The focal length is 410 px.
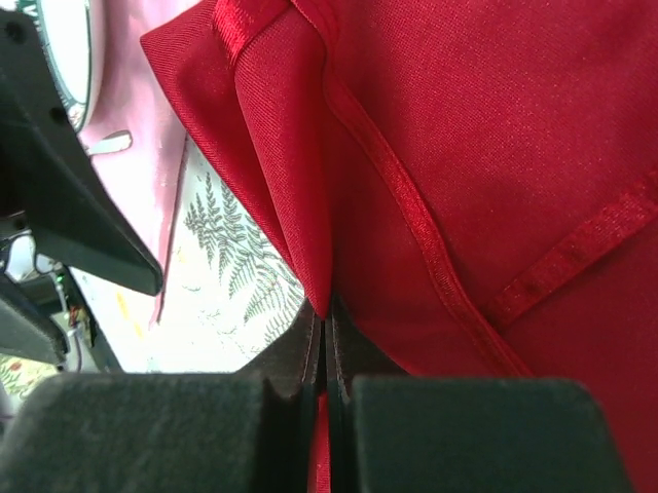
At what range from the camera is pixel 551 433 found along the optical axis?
31mm

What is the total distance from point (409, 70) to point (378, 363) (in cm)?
8.7

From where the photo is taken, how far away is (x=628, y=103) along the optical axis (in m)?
0.09

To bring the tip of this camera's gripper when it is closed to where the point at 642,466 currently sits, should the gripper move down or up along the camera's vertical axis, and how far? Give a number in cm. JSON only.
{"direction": "down", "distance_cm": 3.6}

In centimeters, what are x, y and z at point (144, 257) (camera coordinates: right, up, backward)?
(-7.2, -0.2, -15.7)

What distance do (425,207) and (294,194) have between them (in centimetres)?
4.1

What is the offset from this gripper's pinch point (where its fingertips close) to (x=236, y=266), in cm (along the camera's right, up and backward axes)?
(-5.1, 1.0, -7.9)

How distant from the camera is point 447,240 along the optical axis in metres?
0.13

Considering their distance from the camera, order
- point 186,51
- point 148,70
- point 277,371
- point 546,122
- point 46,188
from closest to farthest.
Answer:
1. point 277,371
2. point 546,122
3. point 186,51
4. point 46,188
5. point 148,70

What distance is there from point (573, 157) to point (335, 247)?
0.281 ft

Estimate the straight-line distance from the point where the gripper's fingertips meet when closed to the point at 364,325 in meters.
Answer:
0.02

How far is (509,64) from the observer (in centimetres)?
10.2

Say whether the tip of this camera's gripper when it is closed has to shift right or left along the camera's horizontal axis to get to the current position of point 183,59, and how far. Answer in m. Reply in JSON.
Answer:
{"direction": "left", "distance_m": 0.045}

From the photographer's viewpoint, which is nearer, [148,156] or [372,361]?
[372,361]

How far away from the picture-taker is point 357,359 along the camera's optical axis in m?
0.09

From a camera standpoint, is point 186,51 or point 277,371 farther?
point 186,51

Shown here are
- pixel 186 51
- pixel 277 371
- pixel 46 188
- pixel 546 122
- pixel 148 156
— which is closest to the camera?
pixel 277 371

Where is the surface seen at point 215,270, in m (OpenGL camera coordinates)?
(-0.070, -0.012, -0.249)

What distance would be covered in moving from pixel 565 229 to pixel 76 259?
183 millimetres

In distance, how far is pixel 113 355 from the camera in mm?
517

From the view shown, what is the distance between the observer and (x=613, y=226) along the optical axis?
0.308ft

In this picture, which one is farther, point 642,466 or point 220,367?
point 220,367

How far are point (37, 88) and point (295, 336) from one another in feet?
0.48

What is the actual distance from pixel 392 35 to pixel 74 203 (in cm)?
13.3

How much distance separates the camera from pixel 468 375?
0.13 m

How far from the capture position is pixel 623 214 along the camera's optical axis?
3.61 inches

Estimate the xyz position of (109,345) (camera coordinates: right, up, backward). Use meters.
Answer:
(-0.286, -0.123, -0.520)
